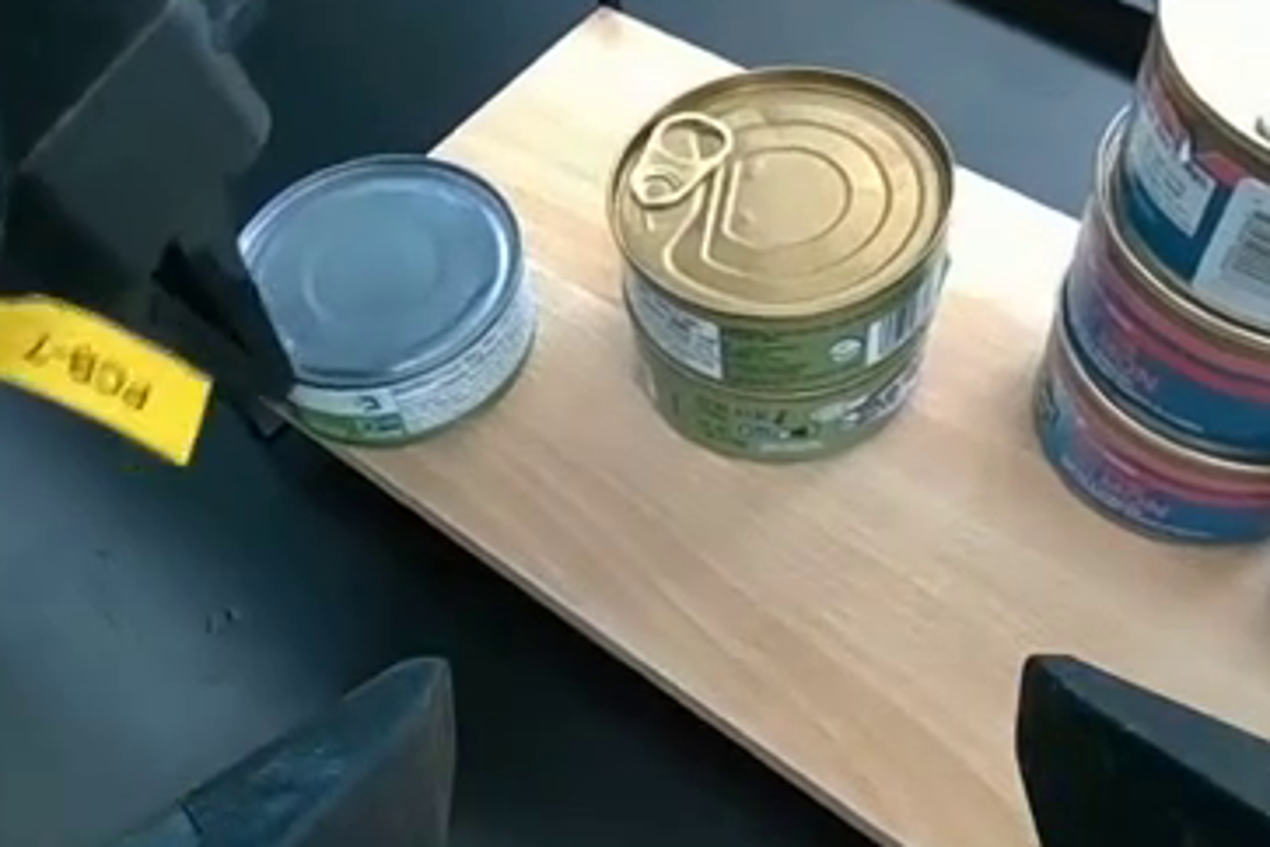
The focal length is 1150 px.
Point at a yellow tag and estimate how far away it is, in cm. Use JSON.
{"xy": [50, 376], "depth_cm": 21.2}
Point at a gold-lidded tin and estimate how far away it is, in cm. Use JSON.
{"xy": [781, 264], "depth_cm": 27.0}
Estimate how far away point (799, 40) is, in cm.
47.0
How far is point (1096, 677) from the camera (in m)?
0.099
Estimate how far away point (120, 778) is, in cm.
33.6
